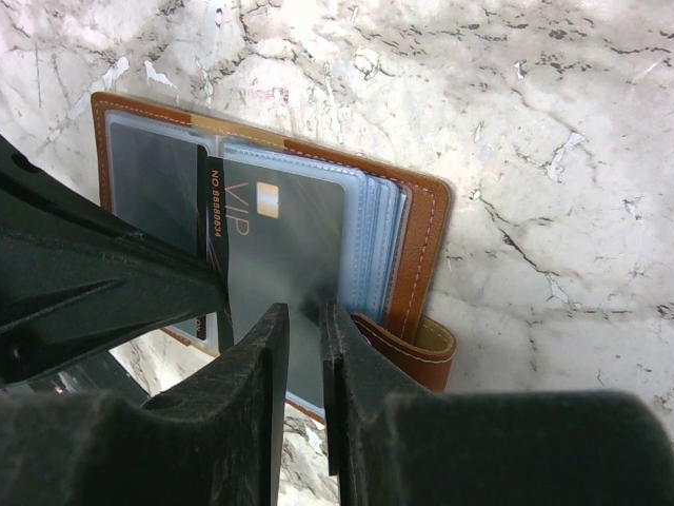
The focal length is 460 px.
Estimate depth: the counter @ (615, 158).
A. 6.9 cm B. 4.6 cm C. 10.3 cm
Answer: C.
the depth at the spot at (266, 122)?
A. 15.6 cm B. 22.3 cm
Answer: A.
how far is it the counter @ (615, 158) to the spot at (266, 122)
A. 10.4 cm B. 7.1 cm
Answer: A.
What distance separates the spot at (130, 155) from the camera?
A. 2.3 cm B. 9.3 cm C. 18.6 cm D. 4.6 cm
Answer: C.
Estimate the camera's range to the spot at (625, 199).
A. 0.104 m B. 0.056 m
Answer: A.
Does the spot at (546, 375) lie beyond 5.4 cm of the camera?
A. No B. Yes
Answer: B.
